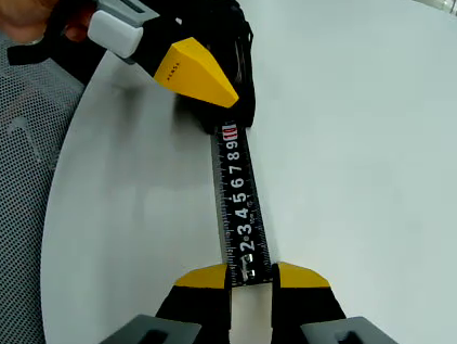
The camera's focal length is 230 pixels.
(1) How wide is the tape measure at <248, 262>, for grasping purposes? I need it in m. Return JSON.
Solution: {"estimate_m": 0.022}
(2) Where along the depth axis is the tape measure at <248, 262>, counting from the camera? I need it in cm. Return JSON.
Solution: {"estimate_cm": 10.6}
